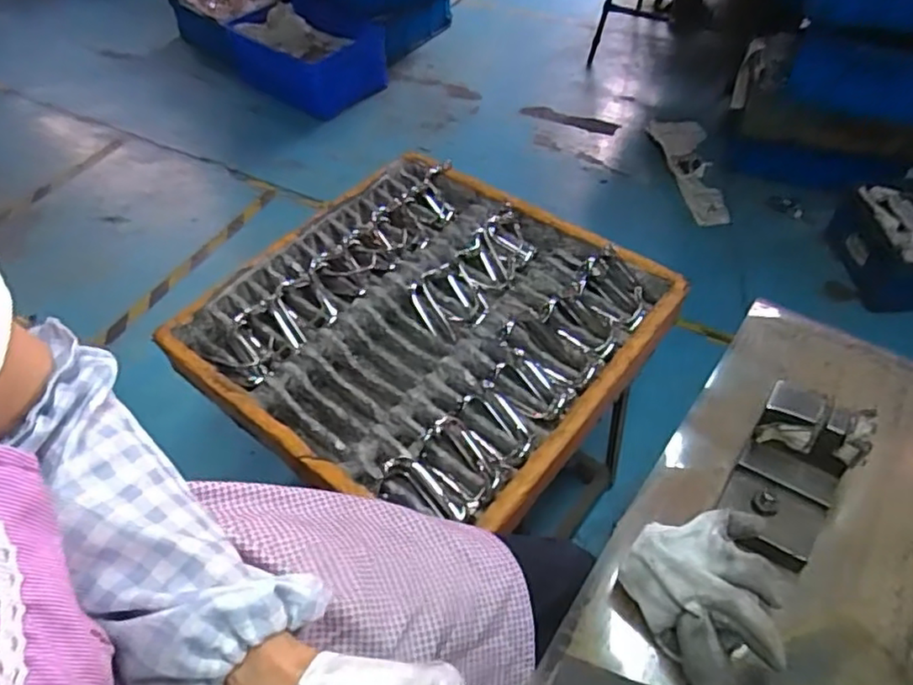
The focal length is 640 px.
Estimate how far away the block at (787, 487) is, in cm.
43.1
